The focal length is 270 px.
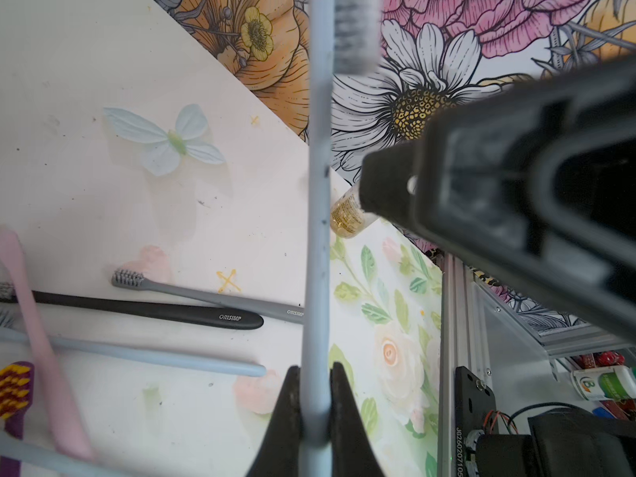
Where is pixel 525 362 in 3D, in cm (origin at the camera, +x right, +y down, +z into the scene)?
(38.5, 21.6, 50.8)

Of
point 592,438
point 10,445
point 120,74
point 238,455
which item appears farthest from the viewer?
point 120,74

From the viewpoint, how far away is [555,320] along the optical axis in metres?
0.558

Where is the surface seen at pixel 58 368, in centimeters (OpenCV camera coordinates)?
(-15.9, 7.5, 16.4)

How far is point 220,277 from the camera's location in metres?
0.251

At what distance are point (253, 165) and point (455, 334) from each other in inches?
14.89

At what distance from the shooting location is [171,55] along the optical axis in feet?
1.137

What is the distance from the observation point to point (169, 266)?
0.755ft

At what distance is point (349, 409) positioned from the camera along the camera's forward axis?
75mm

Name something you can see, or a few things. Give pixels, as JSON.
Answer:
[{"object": "pale blue toothbrush", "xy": [316, 247]}]

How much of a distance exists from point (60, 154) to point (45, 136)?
0.76 inches

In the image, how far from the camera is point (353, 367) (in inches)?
11.34

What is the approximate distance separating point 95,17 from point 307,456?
457 mm

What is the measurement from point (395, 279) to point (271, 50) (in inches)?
15.28

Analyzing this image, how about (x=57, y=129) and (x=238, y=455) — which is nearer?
(x=238, y=455)

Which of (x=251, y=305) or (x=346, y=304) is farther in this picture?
(x=346, y=304)

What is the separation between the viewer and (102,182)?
230 millimetres

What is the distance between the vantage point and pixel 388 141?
446 millimetres
